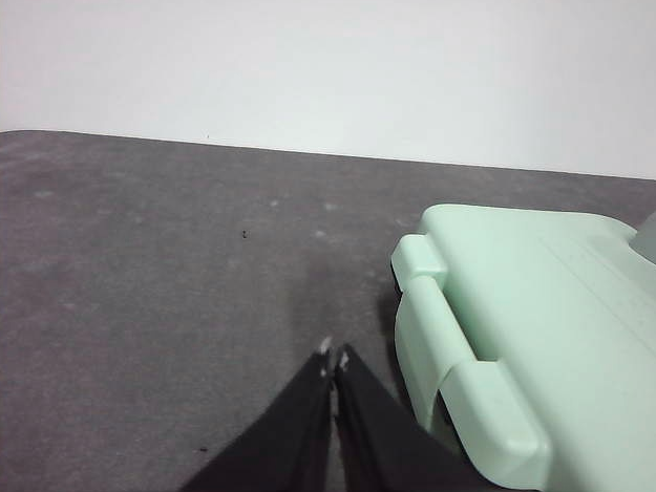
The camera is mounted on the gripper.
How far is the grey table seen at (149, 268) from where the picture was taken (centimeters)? 39.4 centimeters.
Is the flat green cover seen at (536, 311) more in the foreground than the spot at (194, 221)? Yes.
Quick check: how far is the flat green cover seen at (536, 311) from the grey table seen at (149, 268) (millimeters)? 295 millimeters.
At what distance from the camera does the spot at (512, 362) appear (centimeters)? 21.1 centimeters.
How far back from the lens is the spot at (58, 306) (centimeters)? 33.9 centimeters.
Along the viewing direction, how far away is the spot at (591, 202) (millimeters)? 651 millimeters.
